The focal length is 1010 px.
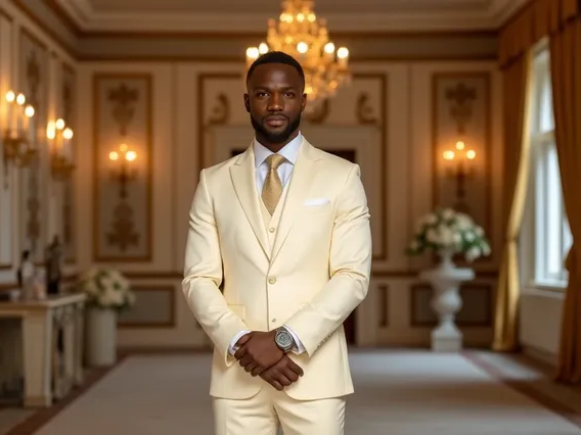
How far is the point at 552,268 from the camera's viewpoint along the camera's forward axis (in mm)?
9573

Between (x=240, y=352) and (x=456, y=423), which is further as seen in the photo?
(x=456, y=423)

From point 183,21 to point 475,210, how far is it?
3705 mm

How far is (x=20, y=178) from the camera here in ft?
27.1

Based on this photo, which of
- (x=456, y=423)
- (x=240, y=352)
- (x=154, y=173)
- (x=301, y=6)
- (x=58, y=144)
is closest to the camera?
(x=240, y=352)

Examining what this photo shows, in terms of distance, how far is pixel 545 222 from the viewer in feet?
32.1

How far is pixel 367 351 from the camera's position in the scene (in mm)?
10068

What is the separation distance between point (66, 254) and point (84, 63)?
2129 mm

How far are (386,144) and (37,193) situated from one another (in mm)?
3860

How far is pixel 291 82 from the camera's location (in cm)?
230

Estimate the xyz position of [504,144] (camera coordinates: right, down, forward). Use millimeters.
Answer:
(2233, -762, 10493)

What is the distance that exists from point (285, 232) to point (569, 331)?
598 cm

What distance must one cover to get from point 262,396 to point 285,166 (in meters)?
0.56

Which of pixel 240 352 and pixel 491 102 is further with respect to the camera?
pixel 491 102

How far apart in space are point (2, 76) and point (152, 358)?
3.23 m

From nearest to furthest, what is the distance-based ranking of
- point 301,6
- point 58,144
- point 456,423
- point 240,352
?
point 240,352
point 456,423
point 301,6
point 58,144

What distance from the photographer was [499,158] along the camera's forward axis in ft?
35.3

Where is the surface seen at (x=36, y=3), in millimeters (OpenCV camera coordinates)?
(-2219, -1871, 8758)

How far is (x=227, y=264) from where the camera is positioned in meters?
2.44

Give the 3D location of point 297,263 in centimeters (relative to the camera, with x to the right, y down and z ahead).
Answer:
(2, 11, 238)

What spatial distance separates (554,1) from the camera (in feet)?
28.1

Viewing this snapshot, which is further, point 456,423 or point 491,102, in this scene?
point 491,102

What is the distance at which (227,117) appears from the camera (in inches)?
425
